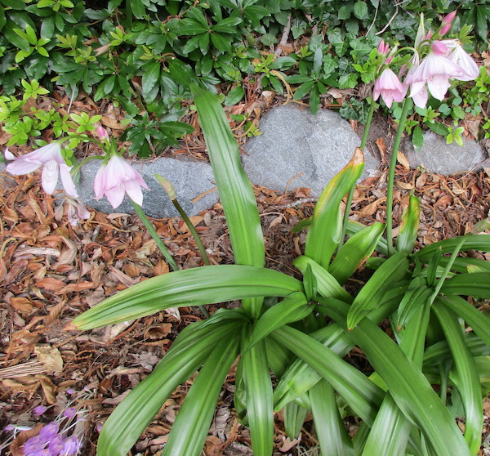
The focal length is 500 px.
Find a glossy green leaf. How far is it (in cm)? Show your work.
Location: (232, 186)
Edges: (206, 91), (258, 315)
Size in pixels = sqrt((258 - 206)^2 + (315 - 91)^2) = 230 px
Physical size ≈ 41.1 cm
Distance = focal length * physical size / size in pixels = 500 * 41.1 / 230 = 89.3 cm
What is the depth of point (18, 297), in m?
1.119
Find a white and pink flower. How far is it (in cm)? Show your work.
Location: (48, 167)
Edges: (5, 152), (74, 184)
Size in pixels = sqrt((74 - 5)^2 + (184 - 152)^2) = 76 px
Physical size ≈ 12.0 cm
Distance = focal length * physical size / size in pixels = 500 * 12.0 / 76 = 78.9 cm
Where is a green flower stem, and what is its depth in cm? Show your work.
Location: (391, 172)
Edges: (388, 254), (407, 97)
Size in pixels = sqrt((407 - 388)^2 + (254 - 97)^2) = 158 px
Physical size ≈ 28.0 cm
Distance = focal length * physical size / size in pixels = 500 * 28.0 / 158 = 88.6 cm
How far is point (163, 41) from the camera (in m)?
1.223
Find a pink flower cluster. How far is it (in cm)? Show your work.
Location: (104, 180)
Edges: (5, 157), (147, 188)
Size in pixels = sqrt((147 - 5)^2 + (188 - 157)^2) = 145 px
Physical size ≈ 22.8 cm
Distance = focal length * physical size / size in pixels = 500 * 22.8 / 145 = 78.6 cm
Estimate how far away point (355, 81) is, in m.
1.359
